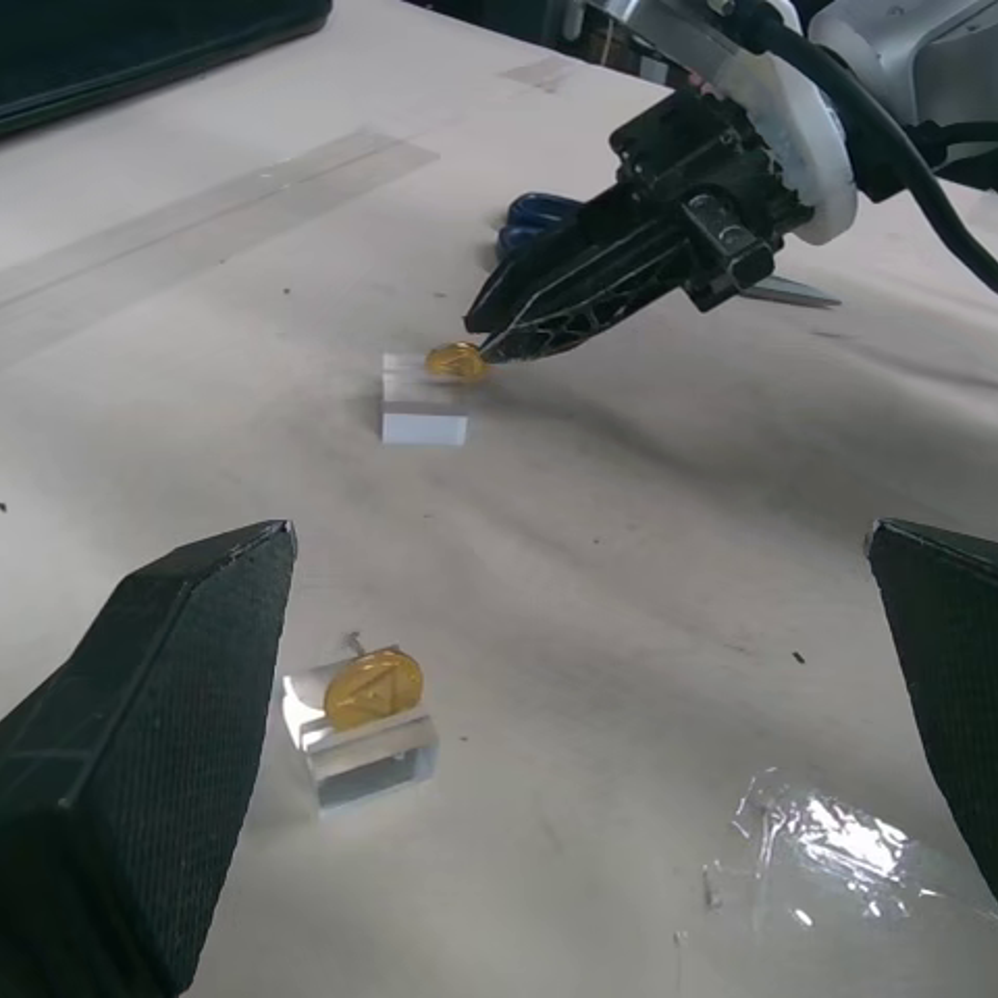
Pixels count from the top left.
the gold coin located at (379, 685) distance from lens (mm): 197
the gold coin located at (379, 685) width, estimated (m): 0.016
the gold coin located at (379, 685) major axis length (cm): 2.4
